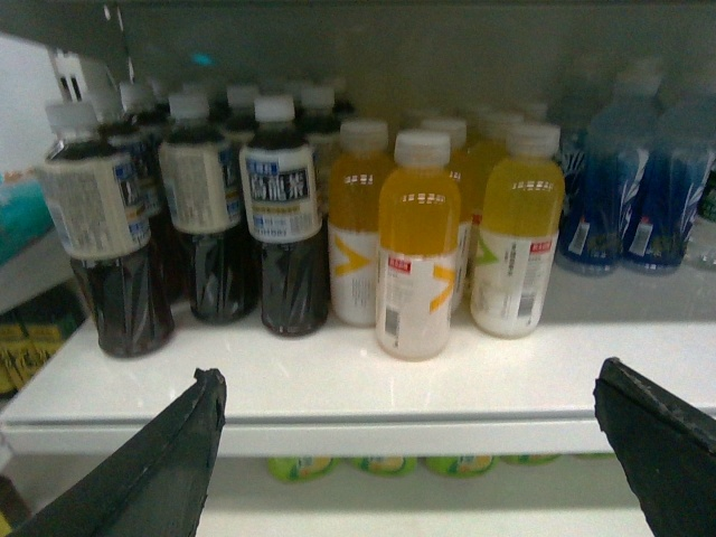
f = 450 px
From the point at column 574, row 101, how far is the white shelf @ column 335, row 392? 0.433 m
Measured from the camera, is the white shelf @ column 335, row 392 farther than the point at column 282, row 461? no
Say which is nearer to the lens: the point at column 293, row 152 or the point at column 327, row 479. the point at column 293, row 152
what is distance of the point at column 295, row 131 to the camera 0.349 m
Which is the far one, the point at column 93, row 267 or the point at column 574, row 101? the point at column 574, row 101
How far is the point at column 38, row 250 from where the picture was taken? 0.465 m
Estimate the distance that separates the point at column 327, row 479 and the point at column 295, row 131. 0.436 m
